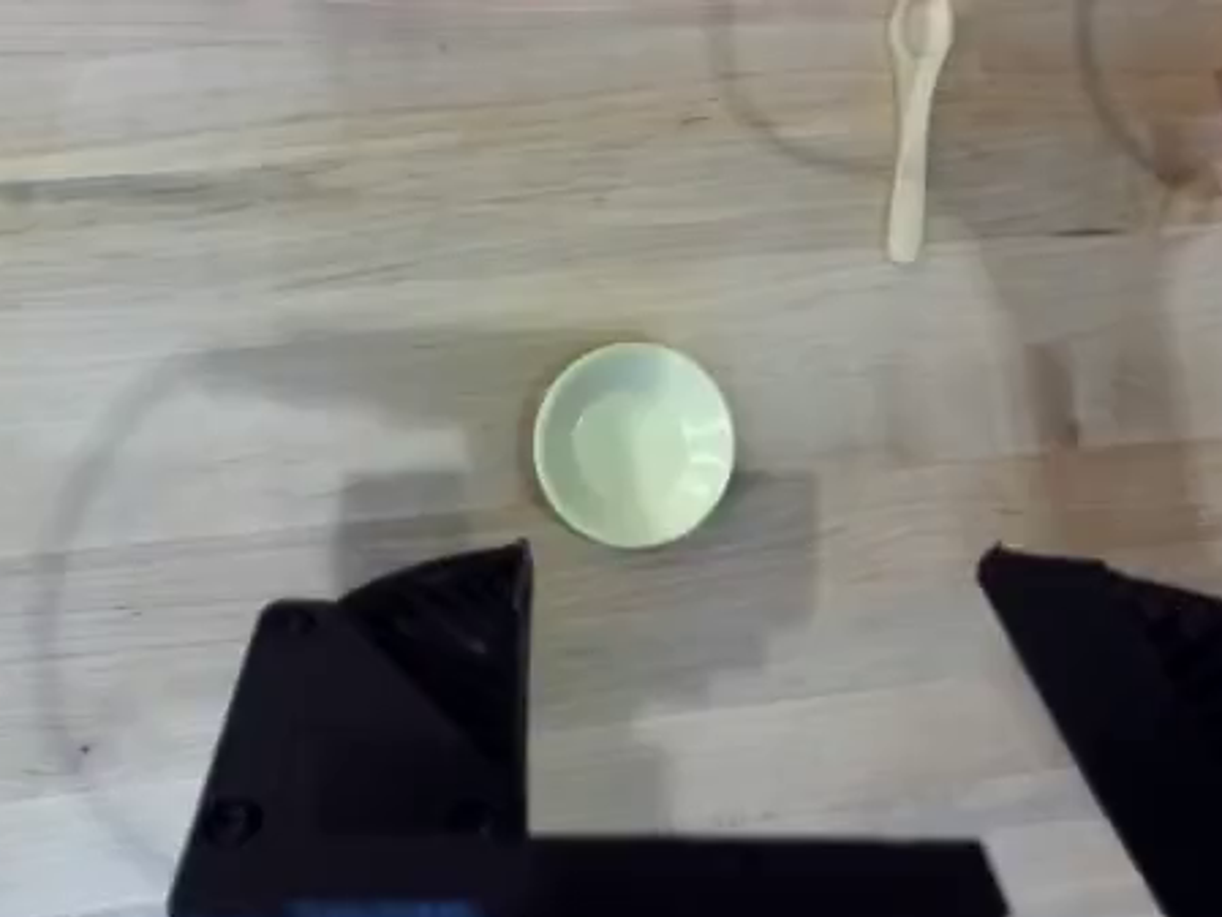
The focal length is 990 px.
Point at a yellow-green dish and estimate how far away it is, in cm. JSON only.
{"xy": [632, 444], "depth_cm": 39.3}
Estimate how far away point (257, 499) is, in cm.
38.1
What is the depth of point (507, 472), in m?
0.392
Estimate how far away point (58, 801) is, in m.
0.376
